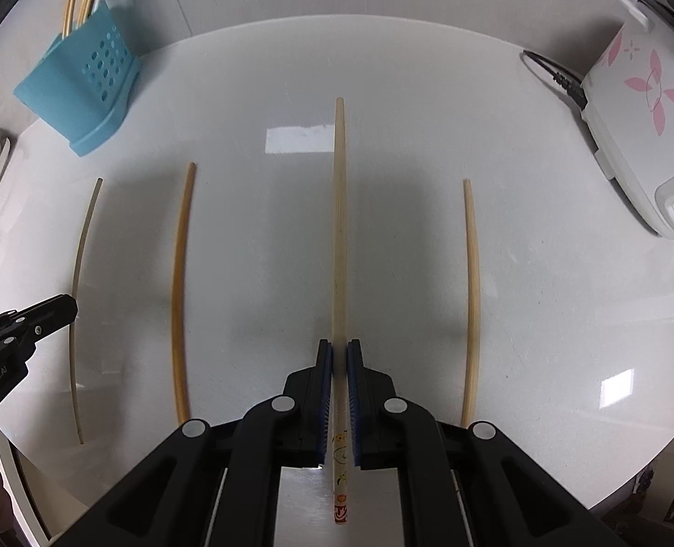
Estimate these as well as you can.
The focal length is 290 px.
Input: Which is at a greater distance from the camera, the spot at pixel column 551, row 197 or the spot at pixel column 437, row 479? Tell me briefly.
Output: The spot at pixel column 551, row 197.
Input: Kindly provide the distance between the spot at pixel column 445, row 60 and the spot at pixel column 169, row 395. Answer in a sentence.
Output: My estimate is 369 millimeters.
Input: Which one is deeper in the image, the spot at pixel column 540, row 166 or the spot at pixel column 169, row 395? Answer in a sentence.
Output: The spot at pixel column 540, row 166 is further.
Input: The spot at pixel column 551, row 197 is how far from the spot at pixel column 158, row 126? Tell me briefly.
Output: Approximately 346 millimeters.
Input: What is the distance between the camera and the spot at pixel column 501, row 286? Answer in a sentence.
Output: It's about 161 millimeters away.
